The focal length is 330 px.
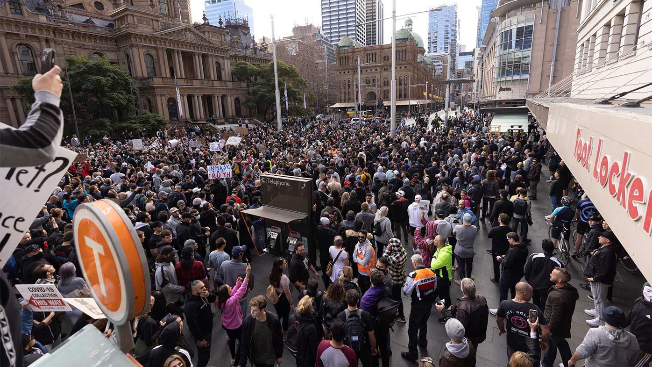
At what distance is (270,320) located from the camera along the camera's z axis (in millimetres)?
4273

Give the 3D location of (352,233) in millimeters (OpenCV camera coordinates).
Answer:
(564, 1039, 6855)

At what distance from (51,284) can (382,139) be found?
2133 cm

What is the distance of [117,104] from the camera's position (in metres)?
32.5

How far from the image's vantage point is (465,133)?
28.0 metres

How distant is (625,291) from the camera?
6684mm

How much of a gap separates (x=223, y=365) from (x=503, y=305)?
4.32m

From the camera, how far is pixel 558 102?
1140 centimetres

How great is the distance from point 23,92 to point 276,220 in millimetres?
34437

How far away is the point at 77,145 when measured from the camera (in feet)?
76.1

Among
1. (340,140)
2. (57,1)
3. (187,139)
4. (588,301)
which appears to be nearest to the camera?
(588,301)

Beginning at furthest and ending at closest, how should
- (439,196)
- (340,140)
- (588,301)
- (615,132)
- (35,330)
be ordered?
(340,140) > (439,196) > (588,301) > (35,330) > (615,132)

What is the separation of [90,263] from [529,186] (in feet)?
46.7

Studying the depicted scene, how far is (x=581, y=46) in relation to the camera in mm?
23078

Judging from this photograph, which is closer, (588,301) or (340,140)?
(588,301)

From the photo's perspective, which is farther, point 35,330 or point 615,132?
point 35,330

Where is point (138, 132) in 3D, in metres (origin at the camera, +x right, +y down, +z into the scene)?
(-18.42, -5.03, 32.00)

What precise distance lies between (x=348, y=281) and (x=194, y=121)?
45.7 meters

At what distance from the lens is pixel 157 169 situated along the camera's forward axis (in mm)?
11805

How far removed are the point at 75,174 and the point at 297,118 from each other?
45.0m

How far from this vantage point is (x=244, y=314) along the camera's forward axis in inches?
225

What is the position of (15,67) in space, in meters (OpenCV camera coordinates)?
(-31.49, -11.74, 33.09)

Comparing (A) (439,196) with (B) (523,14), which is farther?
(B) (523,14)
